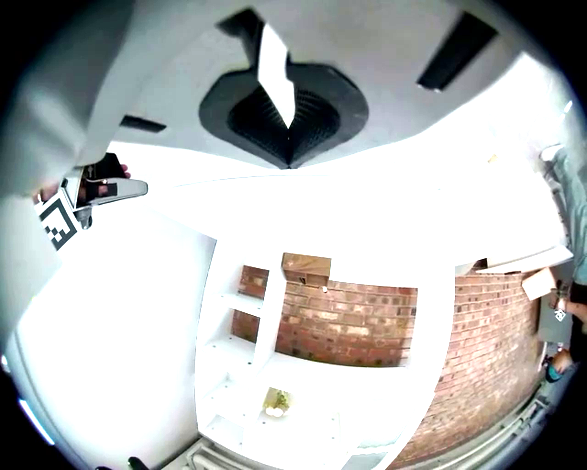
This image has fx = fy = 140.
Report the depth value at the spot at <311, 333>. 64.6 centimeters
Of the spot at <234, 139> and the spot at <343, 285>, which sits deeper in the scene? the spot at <343, 285>
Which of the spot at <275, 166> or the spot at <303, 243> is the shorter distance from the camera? the spot at <275, 166>
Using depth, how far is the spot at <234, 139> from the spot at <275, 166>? 4.4 centimeters
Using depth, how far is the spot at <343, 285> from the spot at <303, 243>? 46.0 centimeters
